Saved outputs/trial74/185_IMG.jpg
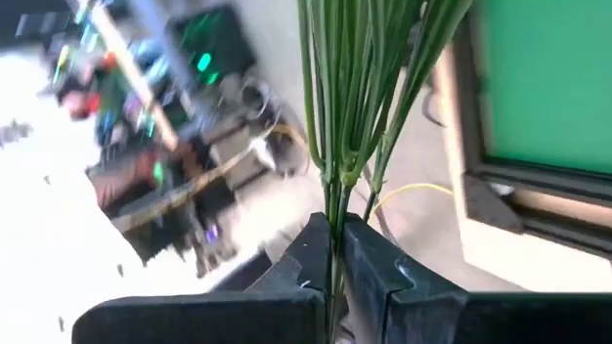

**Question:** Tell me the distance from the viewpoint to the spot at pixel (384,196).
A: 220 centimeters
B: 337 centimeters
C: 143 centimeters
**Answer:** A

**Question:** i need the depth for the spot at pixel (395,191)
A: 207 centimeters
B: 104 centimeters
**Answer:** A

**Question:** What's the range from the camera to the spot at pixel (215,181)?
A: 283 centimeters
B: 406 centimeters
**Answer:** A

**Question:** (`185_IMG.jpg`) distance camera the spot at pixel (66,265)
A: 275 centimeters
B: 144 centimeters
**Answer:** A

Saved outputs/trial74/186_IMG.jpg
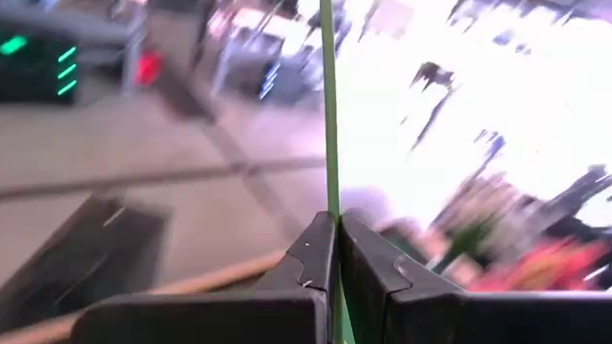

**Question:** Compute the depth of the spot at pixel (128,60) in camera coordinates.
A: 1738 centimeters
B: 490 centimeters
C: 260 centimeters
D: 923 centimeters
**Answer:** C

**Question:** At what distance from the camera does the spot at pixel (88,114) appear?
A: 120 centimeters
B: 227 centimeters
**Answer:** B

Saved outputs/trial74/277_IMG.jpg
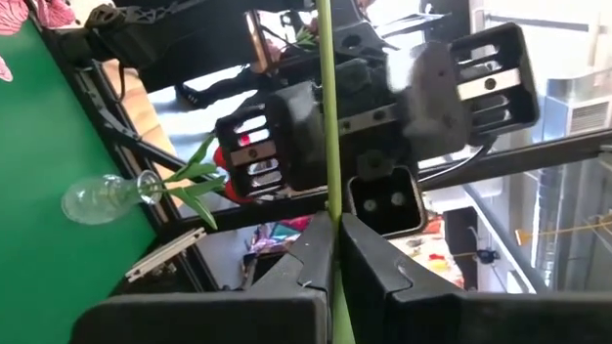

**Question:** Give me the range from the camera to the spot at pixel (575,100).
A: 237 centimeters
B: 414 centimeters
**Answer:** A

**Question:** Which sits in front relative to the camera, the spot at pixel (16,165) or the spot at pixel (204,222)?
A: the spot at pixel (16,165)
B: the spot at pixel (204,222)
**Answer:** A

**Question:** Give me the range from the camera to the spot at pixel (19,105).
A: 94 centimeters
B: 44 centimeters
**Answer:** B

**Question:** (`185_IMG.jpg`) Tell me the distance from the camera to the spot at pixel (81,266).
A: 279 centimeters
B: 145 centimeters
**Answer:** A

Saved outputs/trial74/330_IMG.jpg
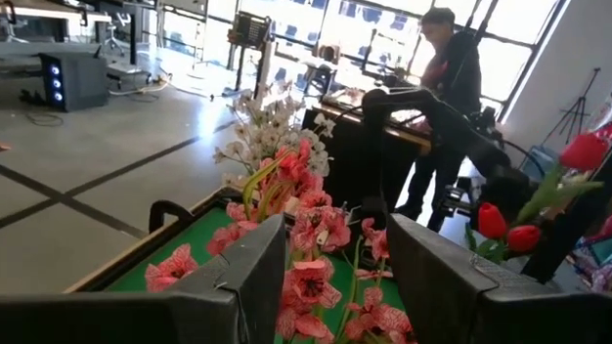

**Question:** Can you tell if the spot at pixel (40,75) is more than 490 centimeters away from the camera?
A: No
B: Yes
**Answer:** A

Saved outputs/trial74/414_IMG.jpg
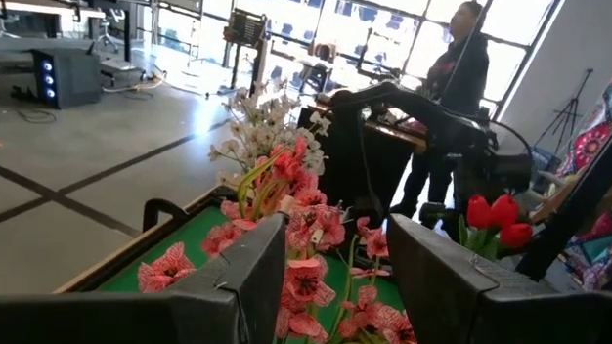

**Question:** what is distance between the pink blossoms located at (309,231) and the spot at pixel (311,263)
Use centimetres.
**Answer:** 3 centimeters

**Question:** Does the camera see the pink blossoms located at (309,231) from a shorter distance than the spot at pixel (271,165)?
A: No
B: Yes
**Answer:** B

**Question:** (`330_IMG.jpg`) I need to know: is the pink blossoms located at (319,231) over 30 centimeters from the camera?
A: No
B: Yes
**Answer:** A

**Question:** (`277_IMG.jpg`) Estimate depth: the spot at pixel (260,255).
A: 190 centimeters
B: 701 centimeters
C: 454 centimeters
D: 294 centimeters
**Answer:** D

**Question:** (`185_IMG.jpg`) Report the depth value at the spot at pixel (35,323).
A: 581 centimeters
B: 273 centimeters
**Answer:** B

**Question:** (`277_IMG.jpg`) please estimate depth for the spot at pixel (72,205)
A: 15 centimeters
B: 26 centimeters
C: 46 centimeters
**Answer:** C

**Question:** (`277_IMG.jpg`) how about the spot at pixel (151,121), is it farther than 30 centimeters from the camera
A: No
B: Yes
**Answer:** B

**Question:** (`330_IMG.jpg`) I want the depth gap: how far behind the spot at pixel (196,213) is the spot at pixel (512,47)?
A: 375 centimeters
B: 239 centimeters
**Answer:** A

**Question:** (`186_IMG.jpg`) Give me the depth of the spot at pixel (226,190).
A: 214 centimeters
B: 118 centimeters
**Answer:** A

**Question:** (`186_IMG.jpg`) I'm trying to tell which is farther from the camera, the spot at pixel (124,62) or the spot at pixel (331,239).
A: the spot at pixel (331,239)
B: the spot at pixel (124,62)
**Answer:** B

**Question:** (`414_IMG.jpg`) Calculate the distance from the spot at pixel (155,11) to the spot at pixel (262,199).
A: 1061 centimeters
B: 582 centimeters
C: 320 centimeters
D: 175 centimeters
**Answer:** B

